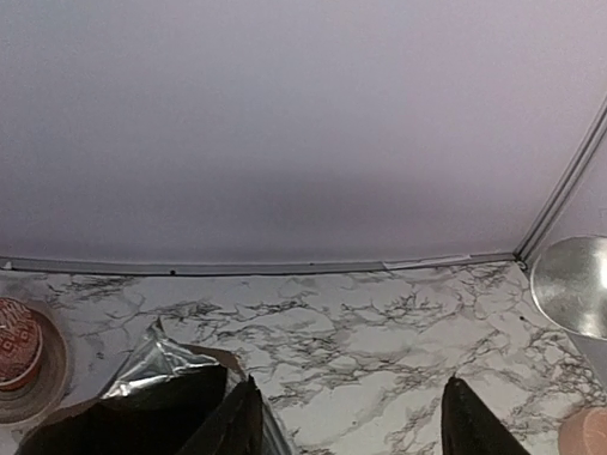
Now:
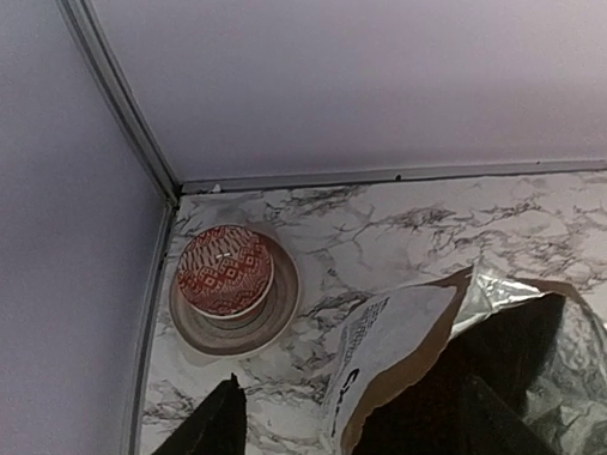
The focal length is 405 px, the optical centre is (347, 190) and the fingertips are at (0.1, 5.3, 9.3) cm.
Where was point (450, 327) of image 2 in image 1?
[122, 381]
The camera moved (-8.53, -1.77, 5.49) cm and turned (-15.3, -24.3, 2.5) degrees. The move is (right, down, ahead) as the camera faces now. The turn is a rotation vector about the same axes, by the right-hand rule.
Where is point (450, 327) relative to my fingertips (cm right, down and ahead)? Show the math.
In image 1: (122, 381)
Lens distortion: too large to triangulate
Depth ≈ 20.0 cm
Right of the camera ≈ 5.4 cm
Down from the camera ≈ 7.2 cm
From the fingertips = (right, down, depth) - fingertips = (5.4, 7.2, 20.0) - (0.1, 5.3, 9.3) = (5.3, 1.9, 10.7) cm
Between the fingers? no
